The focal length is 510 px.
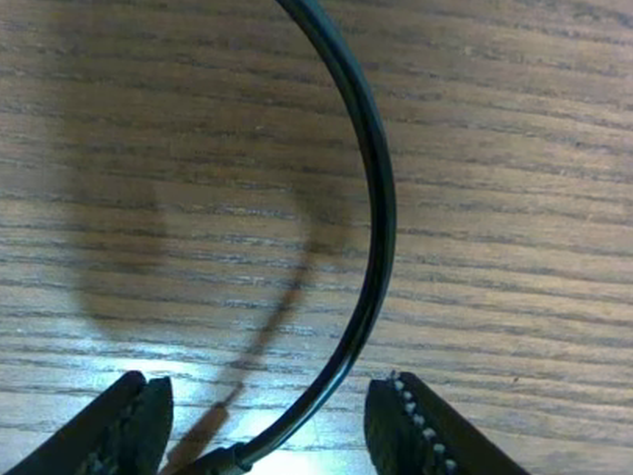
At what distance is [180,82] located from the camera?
10.9 centimetres

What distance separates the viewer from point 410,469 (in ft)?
0.279

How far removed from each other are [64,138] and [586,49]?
12.3 centimetres

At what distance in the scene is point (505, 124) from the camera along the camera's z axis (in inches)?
4.91

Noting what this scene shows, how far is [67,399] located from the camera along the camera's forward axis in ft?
0.389

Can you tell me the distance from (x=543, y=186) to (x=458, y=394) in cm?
5.8

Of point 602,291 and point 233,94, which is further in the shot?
point 602,291

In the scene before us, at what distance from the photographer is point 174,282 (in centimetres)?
11.8

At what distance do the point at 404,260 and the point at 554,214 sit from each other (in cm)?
4.0

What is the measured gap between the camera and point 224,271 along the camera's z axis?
0.392 ft

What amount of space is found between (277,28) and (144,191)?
1.84 inches

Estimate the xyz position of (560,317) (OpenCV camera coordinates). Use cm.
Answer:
(6.3, 2.1, 13.9)

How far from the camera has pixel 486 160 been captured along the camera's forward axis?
12.6 centimetres

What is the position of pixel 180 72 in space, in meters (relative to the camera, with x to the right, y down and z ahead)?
(-0.030, -0.036, 0.108)

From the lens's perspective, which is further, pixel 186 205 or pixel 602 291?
pixel 602 291

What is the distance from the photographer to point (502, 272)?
0.133 meters

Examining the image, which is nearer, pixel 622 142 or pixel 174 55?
pixel 174 55

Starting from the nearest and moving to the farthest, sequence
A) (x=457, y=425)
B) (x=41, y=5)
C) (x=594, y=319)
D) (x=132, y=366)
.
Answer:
(x=457, y=425) → (x=41, y=5) → (x=132, y=366) → (x=594, y=319)

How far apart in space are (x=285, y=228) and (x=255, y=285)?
0.60 inches

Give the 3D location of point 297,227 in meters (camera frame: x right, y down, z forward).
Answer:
(-0.005, -0.002, 0.120)

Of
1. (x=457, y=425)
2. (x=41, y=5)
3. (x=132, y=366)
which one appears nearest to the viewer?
(x=457, y=425)

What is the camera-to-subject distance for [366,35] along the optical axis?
114 mm
